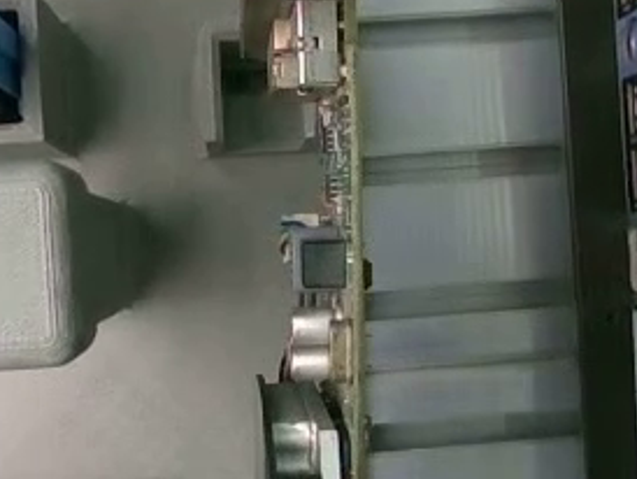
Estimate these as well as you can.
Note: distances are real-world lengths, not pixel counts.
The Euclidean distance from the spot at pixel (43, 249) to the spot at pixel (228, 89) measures 143 mm.
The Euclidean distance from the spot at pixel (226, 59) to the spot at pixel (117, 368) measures 95 mm.
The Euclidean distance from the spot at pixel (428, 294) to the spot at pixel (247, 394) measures 61 mm.
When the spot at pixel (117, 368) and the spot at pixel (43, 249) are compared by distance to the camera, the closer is the spot at pixel (43, 249).
